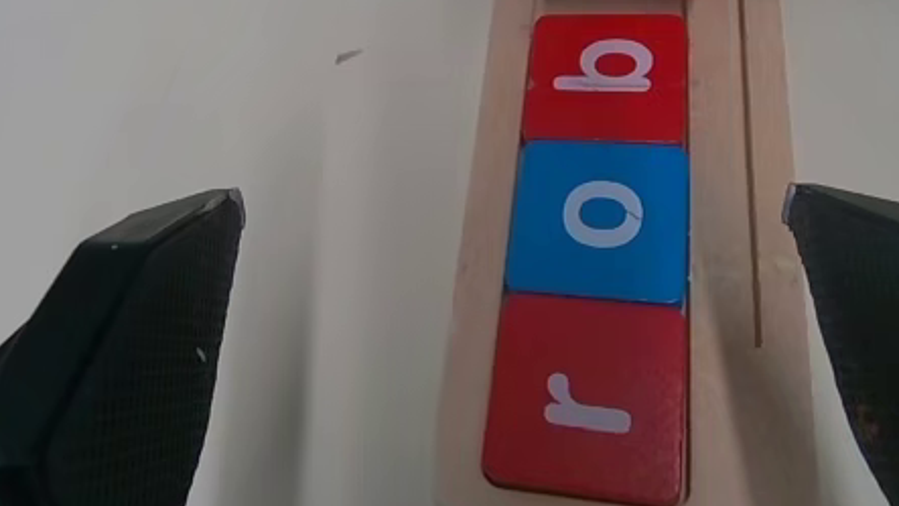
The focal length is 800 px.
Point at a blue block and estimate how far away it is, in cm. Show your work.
Location: (599, 218)
Endpoints: (513, 212), (687, 227)
Apparent size = sqrt((687 - 513)^2 + (227 - 212)^2) = 175 px
Physical size ≈ 2.8 cm
Distance = focal length * physical size / apparent size = 800 * 2.8 / 175 = 12.8 cm
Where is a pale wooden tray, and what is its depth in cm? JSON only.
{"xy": [751, 480], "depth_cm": 11.2}
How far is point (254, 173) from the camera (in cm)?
16.5
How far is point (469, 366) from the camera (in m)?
0.130
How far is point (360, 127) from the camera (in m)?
0.165
